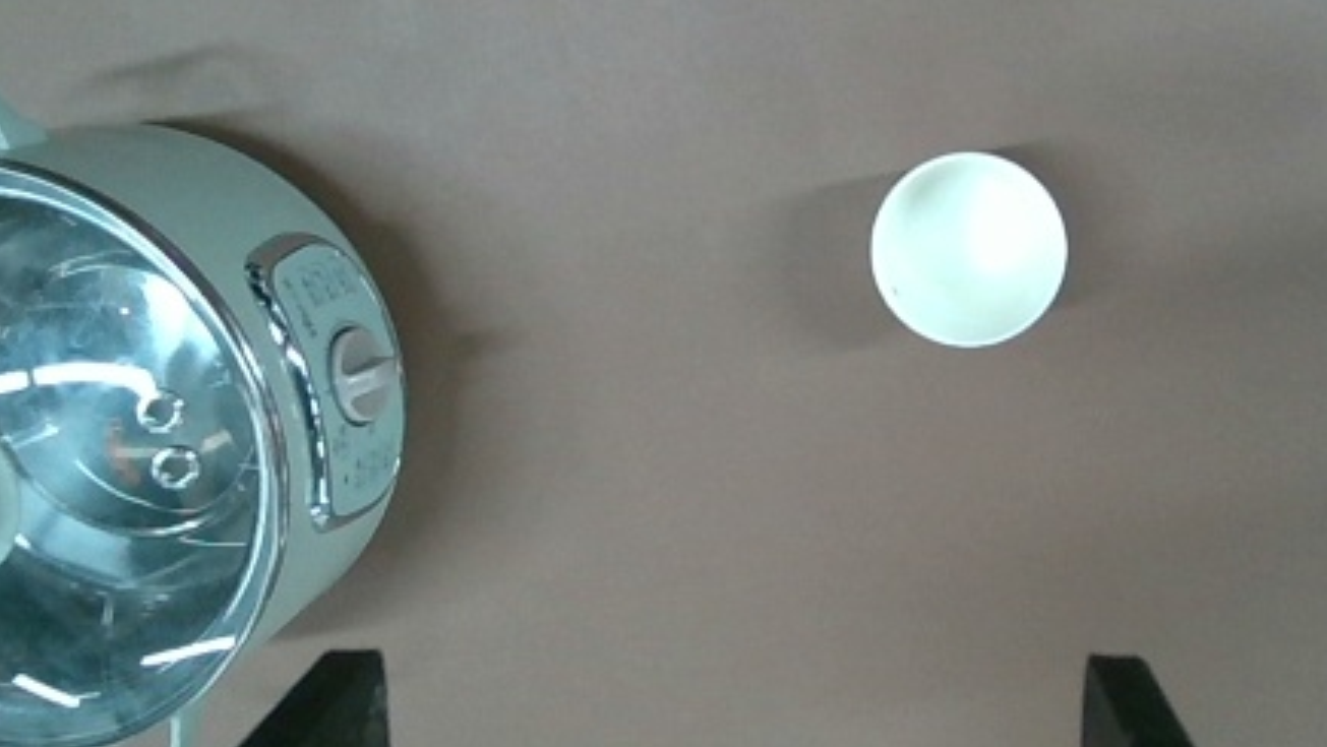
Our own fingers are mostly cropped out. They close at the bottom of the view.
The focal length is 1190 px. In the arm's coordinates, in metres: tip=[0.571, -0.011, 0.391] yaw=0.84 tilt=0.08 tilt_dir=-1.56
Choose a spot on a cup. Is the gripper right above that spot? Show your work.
Cup: at (971, 251)
Where the gripper would land: (833, 288)
Offset right in the picture ≈ 0.057 m
Offset up in the picture ≈ 0.026 m
Picture right, in the arm's axes = (cos(yaw), sin(yaw)) = (cos(0.84), sin(0.84)) = (0.667, 0.745)
Picture up, in the arm's axes = (-sin(yaw), cos(yaw)) = (-0.745, 0.667)
Move = offset right × picture right + offset up × picture up = 0.057 × (0.667, 0.745) + 0.026 × (-0.745, 0.667) = (0.019, 0.060) m
New position = tip + move = (0.571, -0.011) + (0.019, 0.060) = (0.590, 0.049) m
Distance to move = √(0.019² + 0.060²) = 0.063 m
Lined up (within 0.02 m)? 0.063 ≥ 0.02, so no
